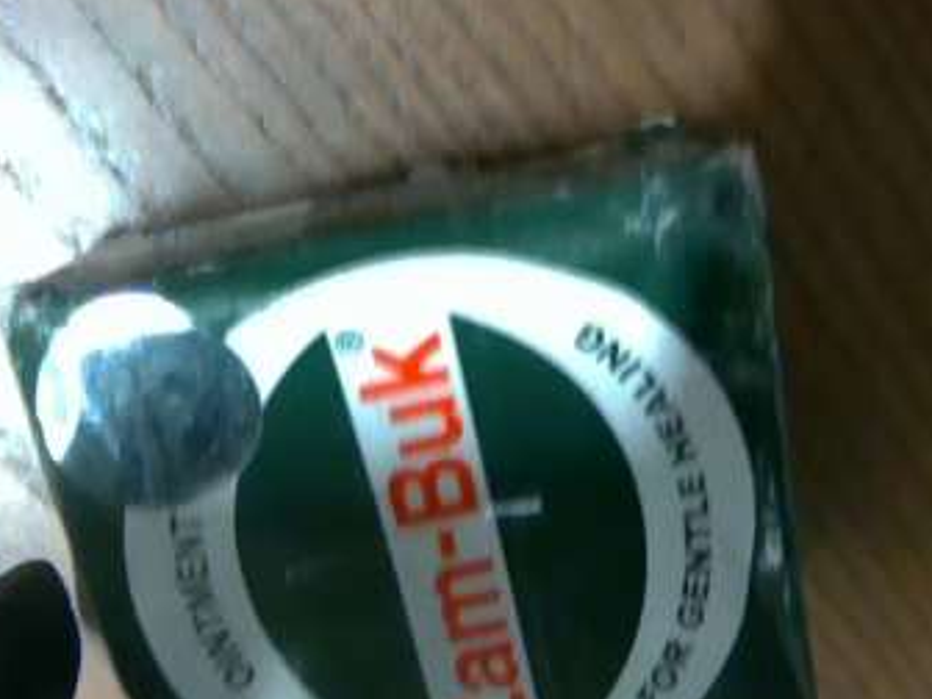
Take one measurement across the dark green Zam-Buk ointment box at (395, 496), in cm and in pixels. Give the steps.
Physical span ≈ 6.1 cm
Endpoints: (67, 530), (785, 456)
Span in pixels = √((785 - 67)² + (530 - 456)²) = 722 px
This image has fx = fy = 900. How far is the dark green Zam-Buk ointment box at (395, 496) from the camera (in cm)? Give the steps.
Depth = focal length × physical span / span in pixels = 900 × 6.1 / 722 = 7.6 cm
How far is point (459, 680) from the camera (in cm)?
8.1
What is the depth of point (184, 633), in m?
0.078
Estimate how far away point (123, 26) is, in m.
0.086
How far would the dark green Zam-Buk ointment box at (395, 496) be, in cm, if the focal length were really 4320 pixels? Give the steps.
Depth = focal length × physical span / span in pixels = 4320 × 6.1 / 722 = 36.5 cm
